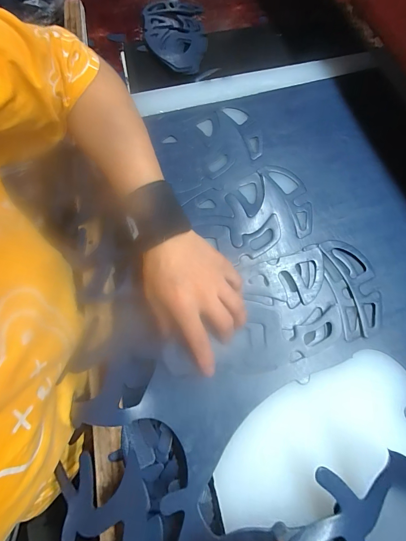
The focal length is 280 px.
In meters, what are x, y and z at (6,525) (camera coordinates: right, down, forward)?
(-0.122, 0.155, 0.203)

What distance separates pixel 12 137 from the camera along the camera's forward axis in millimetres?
258

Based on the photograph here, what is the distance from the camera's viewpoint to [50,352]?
0.237m

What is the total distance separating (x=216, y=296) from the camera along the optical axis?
0.890ft

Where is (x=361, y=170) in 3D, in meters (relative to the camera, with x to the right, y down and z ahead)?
(0.216, -0.139, 0.369)

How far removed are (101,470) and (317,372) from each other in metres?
0.235

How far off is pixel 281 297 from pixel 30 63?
31.5 centimetres

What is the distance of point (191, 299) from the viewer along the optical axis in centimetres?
26.5

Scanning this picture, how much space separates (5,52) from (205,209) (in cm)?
23.8

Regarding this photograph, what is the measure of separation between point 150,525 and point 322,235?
1.106ft

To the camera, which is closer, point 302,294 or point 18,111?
point 18,111

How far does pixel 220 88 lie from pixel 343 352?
1.329 ft

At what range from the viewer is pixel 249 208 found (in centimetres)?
35.2

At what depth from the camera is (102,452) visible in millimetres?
314

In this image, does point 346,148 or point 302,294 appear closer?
point 302,294

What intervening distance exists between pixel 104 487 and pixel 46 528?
1246mm

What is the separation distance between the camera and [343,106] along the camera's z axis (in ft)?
1.318

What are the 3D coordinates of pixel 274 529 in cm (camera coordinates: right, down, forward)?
(6.0, 21.2, 27.5)

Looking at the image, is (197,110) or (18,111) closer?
(18,111)

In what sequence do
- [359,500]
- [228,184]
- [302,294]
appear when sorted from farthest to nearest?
[228,184] → [302,294] → [359,500]

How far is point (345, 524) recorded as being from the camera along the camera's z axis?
0.824 feet

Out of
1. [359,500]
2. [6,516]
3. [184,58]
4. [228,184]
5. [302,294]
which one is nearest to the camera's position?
[6,516]

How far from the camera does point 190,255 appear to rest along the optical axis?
269 mm
